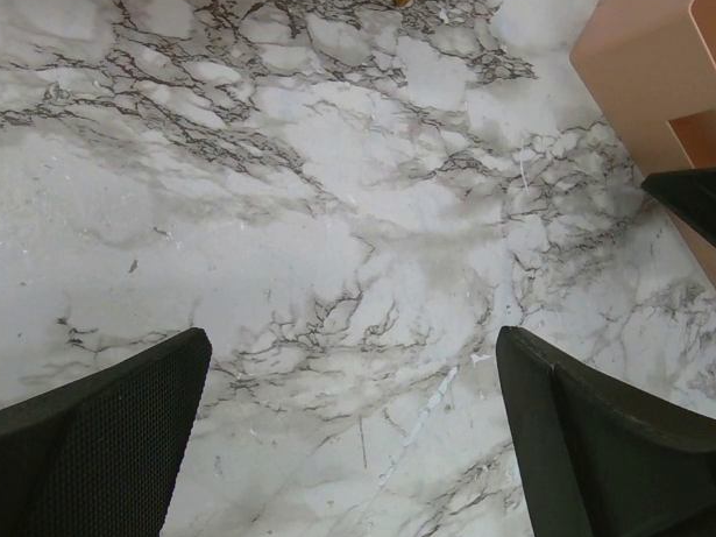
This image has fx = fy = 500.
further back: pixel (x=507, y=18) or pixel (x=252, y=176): Pixel (x=507, y=18)
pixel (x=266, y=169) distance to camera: 26.0 cm
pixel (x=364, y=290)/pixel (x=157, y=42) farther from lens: Pixel (x=364, y=290)
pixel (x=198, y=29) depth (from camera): 24.3 cm
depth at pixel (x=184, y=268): 23.9 cm
